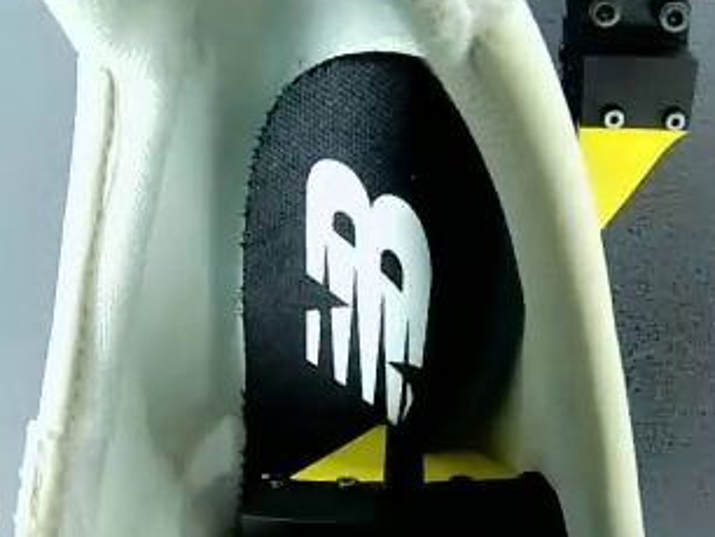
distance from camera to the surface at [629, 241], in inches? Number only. 4.7
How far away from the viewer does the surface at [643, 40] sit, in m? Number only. 0.062
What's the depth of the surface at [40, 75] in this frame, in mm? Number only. 181
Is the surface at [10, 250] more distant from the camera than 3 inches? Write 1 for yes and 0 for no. 1
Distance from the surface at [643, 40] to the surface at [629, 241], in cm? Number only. 7.0
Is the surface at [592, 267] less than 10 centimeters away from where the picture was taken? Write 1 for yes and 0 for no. 1
